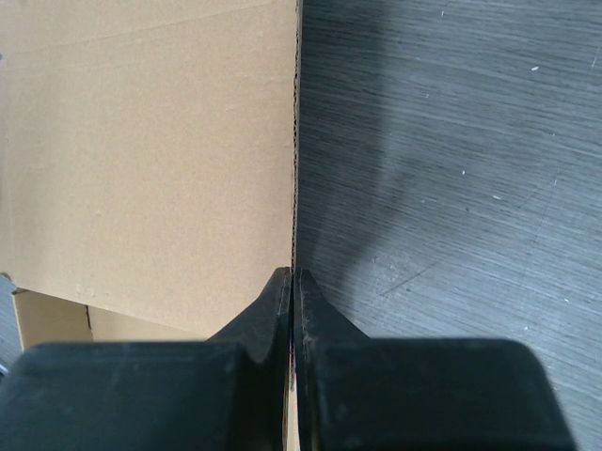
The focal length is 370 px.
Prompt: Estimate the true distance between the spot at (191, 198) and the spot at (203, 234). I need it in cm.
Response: About 2 centimeters apart.

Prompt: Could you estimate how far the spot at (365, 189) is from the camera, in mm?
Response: It's roughly 225 millimeters from the lens.

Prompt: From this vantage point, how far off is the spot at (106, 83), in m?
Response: About 0.23 meters from the camera.

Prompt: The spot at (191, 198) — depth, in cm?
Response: Maybe 21 centimeters.

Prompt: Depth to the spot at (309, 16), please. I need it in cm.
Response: About 22 centimeters from the camera.

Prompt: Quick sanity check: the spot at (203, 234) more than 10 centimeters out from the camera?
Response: Yes

